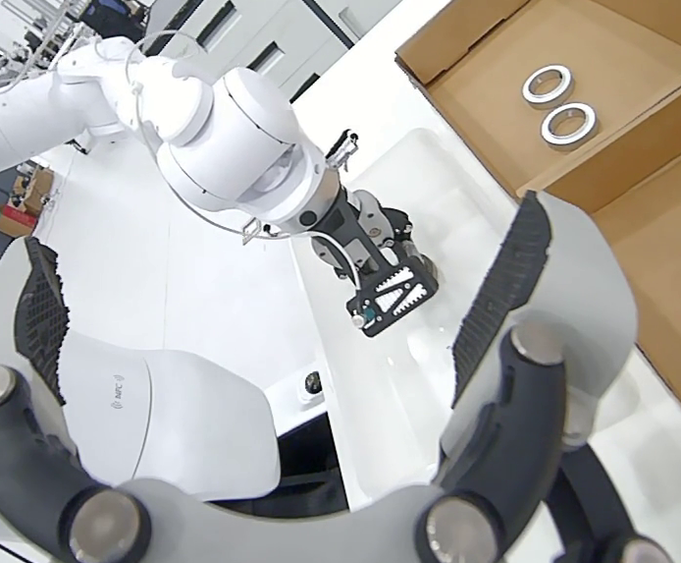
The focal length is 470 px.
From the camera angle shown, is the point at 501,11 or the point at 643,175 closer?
the point at 643,175

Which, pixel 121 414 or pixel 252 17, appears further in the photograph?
pixel 252 17

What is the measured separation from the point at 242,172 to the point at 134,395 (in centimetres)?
29.8

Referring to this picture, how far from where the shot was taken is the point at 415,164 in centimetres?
53.3

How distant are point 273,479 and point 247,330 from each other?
1.425 m

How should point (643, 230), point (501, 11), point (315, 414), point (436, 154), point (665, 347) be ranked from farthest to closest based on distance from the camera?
point (315, 414) → point (501, 11) → point (436, 154) → point (643, 230) → point (665, 347)

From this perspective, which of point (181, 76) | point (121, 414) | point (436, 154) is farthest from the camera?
point (436, 154)

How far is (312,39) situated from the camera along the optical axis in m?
1.007

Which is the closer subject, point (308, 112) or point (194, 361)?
point (194, 361)

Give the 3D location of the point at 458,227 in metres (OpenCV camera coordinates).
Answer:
(0.120, -0.058, 0.526)

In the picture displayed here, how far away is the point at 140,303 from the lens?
2.770 metres

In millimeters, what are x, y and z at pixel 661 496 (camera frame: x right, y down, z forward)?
(209, 142, 343)

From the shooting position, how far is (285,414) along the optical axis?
103.9cm

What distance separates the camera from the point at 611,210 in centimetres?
42.9

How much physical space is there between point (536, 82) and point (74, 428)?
60.1 cm

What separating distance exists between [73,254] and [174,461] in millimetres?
4138

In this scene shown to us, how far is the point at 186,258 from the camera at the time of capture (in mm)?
2617

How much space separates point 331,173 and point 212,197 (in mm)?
99

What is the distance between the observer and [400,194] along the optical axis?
1.886ft

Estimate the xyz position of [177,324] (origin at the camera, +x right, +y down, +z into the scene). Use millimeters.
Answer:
(-881, 231, 2394)

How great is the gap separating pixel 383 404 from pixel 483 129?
0.331m

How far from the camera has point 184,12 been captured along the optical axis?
88.8cm

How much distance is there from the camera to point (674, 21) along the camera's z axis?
1.405 ft
